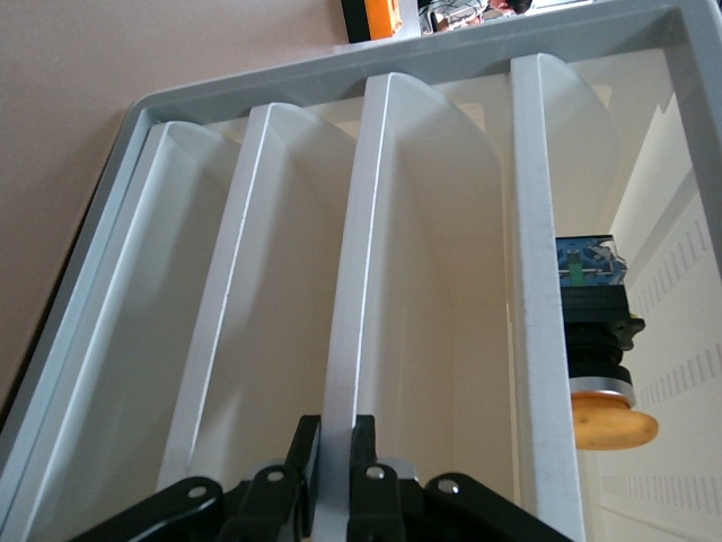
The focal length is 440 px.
Range to the orange-capped button near (x=598, y=374)? around 15.3cm
Range to the point at (x=344, y=369)? around 15.7cm
Range to the point at (x=334, y=132)? around 23.6cm
